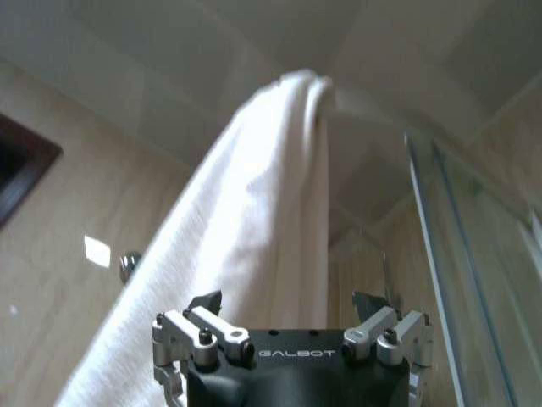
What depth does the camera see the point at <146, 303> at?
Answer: 334 mm
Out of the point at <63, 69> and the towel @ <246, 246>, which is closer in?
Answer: the towel @ <246, 246>
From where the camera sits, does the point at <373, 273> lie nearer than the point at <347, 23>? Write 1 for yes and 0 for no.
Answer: 0
